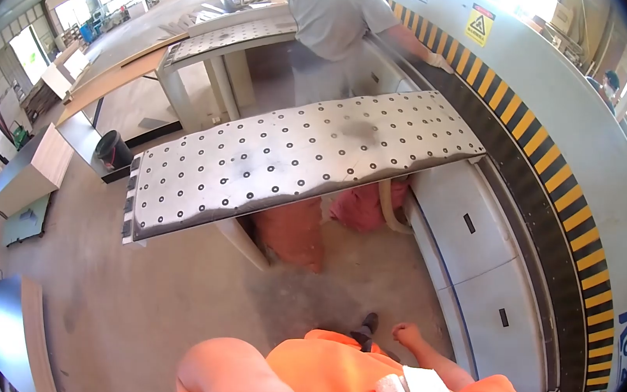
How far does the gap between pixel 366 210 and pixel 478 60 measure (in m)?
1.122

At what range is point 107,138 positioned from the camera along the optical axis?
1.781 meters

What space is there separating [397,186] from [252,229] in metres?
0.822

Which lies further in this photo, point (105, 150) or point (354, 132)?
point (105, 150)

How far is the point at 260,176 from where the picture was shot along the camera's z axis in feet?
2.360

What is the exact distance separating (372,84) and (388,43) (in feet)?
1.090

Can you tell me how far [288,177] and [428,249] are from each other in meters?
1.095

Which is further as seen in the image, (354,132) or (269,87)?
(269,87)

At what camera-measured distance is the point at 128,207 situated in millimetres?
682

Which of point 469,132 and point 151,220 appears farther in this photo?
point 469,132

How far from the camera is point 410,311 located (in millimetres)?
1339

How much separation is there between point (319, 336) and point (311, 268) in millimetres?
913

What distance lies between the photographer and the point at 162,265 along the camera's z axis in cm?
141.5

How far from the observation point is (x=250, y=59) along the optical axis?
75.49 inches

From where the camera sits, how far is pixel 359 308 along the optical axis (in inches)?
53.19

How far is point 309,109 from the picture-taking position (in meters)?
0.877

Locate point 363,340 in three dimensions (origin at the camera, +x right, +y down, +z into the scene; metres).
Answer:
(0.139, 0.391, 0.553)

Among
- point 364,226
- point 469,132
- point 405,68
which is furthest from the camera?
point 364,226

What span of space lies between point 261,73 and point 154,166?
1487mm

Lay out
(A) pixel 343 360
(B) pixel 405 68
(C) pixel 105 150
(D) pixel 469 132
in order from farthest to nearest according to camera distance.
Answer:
(C) pixel 105 150 → (B) pixel 405 68 → (D) pixel 469 132 → (A) pixel 343 360

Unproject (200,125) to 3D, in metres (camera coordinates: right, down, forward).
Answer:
(-1.174, -0.744, 2.217)

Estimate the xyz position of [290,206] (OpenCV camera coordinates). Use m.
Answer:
(-0.092, 0.043, 0.960)

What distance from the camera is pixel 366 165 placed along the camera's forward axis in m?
0.736
